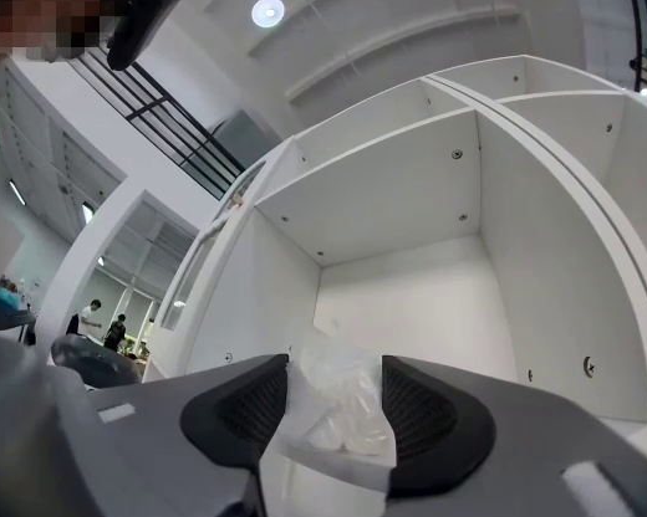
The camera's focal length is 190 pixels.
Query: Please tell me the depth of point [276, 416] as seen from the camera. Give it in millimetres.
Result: Roughly 82 mm
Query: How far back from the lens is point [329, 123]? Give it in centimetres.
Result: Roughly 47.1 cm
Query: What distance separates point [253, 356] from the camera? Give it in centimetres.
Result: Roughly 28.5 cm
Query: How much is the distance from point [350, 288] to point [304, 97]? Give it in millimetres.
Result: Roughly 3874 mm
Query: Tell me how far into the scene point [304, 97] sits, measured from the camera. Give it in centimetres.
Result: Roughly 281.6 cm
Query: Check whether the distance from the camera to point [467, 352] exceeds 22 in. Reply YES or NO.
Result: NO
